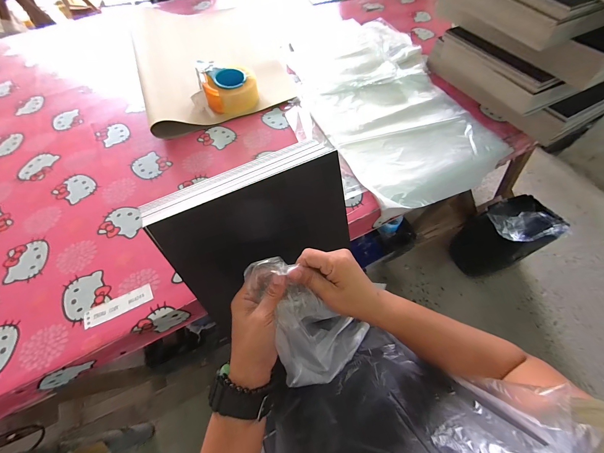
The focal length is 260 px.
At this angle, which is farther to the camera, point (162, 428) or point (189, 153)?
point (162, 428)

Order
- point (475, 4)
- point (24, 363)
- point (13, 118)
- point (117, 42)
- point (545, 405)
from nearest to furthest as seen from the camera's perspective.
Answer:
point (545, 405) → point (24, 363) → point (475, 4) → point (13, 118) → point (117, 42)

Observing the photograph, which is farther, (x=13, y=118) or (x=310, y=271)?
(x=13, y=118)

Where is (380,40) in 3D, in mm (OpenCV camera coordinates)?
(232, -550, 771)

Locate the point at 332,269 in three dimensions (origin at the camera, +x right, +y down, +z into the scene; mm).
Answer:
(33, 47, 282)

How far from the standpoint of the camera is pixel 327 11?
3.047 feet

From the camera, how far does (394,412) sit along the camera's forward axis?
0.956 feet

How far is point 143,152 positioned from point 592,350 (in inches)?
72.47

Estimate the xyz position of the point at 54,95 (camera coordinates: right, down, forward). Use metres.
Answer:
(-0.692, -0.365, 0.729)

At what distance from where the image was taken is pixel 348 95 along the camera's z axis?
68.1 centimetres

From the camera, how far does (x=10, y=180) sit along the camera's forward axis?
576mm

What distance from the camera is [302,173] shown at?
0.743 metres

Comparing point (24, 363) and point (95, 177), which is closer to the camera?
point (24, 363)

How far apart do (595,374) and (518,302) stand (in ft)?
1.151

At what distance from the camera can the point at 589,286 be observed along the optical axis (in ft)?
4.097

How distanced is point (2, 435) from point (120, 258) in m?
1.148

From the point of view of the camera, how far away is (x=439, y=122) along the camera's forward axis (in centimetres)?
62.0

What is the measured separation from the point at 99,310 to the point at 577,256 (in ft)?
6.433

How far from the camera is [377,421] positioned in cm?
29.1

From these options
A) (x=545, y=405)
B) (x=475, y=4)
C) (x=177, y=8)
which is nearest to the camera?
(x=545, y=405)

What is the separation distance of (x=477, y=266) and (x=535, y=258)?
352 millimetres

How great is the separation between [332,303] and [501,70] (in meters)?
0.621

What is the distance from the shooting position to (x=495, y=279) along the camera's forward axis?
1.257 metres
